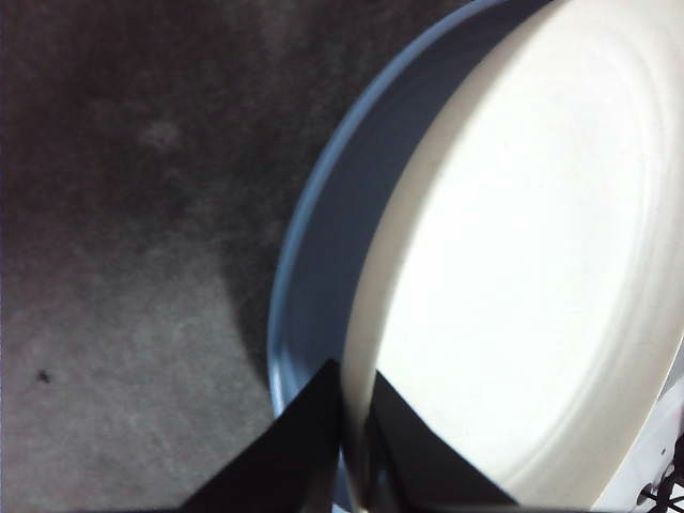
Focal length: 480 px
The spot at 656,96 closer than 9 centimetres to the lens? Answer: no
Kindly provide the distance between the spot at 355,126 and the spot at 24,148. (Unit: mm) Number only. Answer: 81
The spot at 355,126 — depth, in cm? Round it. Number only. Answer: 14
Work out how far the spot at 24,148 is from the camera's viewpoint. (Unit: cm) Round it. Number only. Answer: 11
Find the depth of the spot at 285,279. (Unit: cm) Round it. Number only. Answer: 14
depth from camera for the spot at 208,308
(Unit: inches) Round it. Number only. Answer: 6
